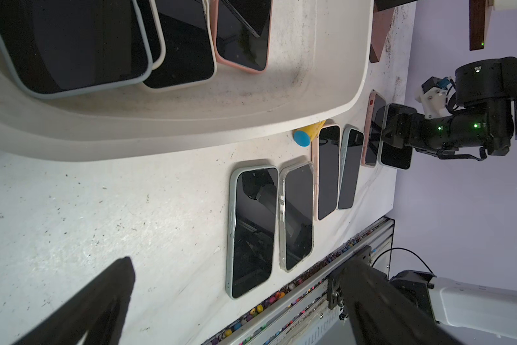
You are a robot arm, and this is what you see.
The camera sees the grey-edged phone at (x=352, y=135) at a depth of 427 millimeters.
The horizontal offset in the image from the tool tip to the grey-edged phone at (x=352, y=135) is 220 millimeters right.
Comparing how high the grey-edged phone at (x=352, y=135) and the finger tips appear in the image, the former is higher.
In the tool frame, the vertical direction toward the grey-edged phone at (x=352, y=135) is down.
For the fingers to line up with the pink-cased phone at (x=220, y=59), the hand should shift 19 millimeters left.
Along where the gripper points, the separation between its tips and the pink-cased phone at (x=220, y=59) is 168 millimeters.
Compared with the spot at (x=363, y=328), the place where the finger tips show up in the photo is higher.
